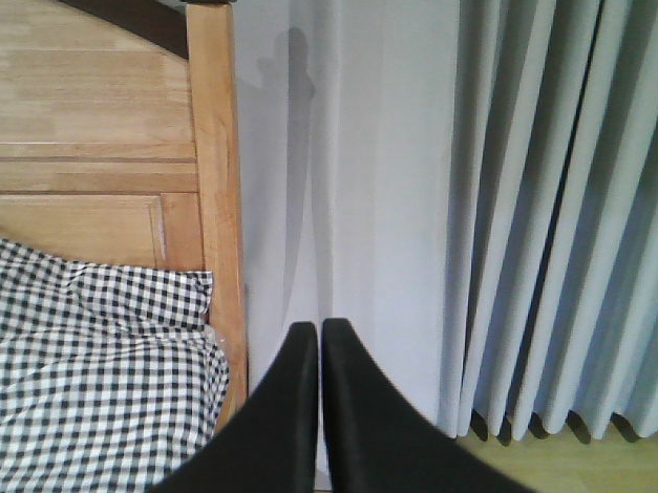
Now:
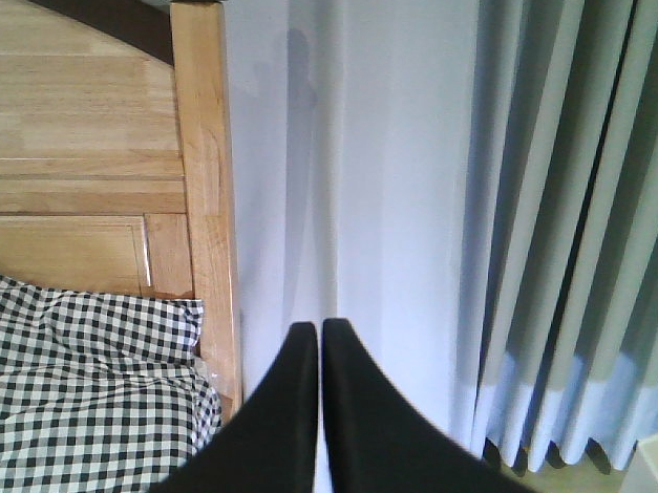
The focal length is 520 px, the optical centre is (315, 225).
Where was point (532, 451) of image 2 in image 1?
[516, 422]
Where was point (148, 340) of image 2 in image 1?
[163, 307]
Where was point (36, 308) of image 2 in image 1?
[62, 278]
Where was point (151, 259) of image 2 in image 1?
[166, 234]
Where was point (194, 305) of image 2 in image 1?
[204, 277]
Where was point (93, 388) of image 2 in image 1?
[116, 345]
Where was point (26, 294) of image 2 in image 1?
[54, 265]
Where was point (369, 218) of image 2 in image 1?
[363, 200]
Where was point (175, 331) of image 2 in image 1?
[187, 300]
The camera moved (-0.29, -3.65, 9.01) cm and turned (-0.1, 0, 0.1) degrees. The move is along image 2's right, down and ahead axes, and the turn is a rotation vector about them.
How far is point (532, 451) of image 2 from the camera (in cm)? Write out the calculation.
In image 1: (516, 422)
Lens distortion: small
Without the rotation = (516, 422) rotated by (0.1, 0, -0.1) degrees = (516, 421)
Disparity in y = 421 - 451 = -30 px
Pixels from centre = 421 - 225 = 196 px
Depth = (focal length * move down - pixels from centre * move ahead) / disparity = (520 * (-3.65) - 196 * 9.01) / (-30) = (-1898 - 1765.96) / (-30) = -3663.96 / (-30) = 122.1 cm
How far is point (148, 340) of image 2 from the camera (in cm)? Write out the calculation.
In image 1: (163, 307)
Lens distortion: small
Without the rotation = (163, 307) rotated by (0.1, 0, -0.1) degrees = (163, 306)
Disparity in y = 306 - 340 = -34 px
Pixels from centre = 306 - 225 = 81 px
Depth = (focal length * move down - pixels from centre * move ahead) / disparity = (520 * (-3.65) - 81 * 9.01) / (-34) = (-1898 - 729.81) / (-34) = -2627.81 / (-34) = 77.3 cm
